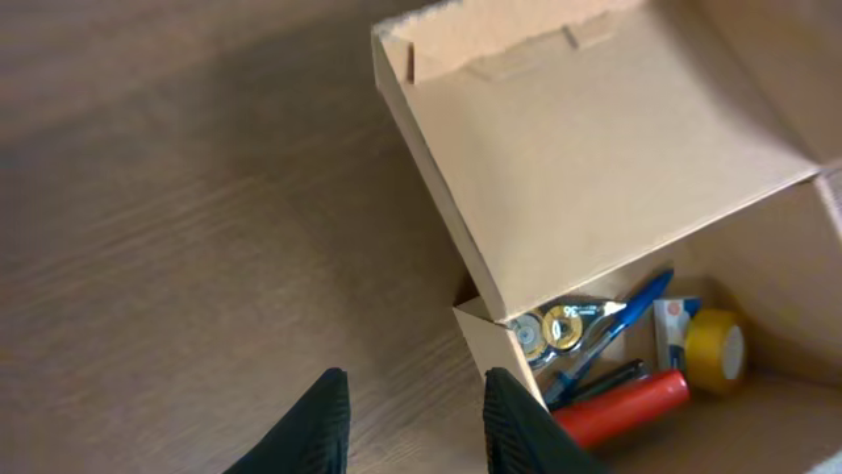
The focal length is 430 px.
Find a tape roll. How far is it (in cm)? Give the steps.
Pixel: (715, 350)
Edge pixels: (715, 311), (715, 393)
Apparent size = 393 - 311 = 82 px
Real size ≈ 5.5 cm
Distance from the camera = focal length · real size / apparent size = 430 · 5.5 / 82 = 28.8 cm
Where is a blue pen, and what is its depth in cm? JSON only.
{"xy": [650, 294], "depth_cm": 30.3}
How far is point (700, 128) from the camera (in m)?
0.227
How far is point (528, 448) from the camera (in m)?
0.063
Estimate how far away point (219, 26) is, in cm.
28.2
